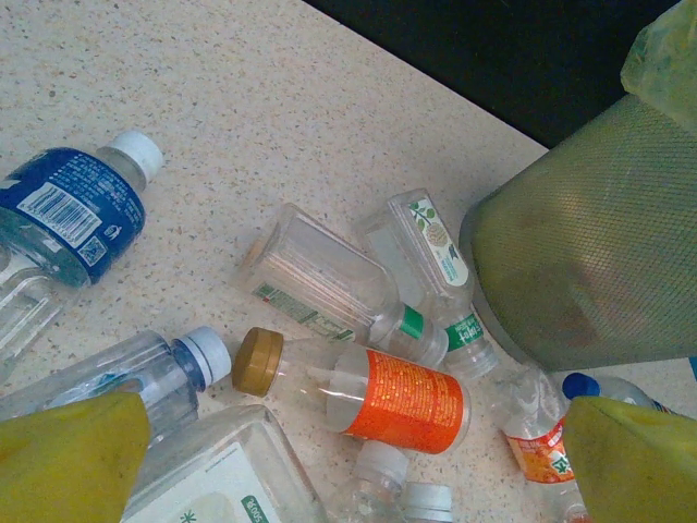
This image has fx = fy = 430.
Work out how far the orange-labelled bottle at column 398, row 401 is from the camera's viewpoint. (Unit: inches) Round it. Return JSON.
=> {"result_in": 10}
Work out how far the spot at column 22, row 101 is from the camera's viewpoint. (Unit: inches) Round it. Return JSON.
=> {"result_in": 10}
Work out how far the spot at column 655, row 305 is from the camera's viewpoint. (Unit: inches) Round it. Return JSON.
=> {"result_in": 12}
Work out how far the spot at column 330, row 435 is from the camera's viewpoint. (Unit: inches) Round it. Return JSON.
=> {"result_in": 12}
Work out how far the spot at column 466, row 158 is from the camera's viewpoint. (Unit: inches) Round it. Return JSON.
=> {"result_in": 21}
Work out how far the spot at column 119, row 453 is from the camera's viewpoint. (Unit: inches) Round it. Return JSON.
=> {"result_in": 3}
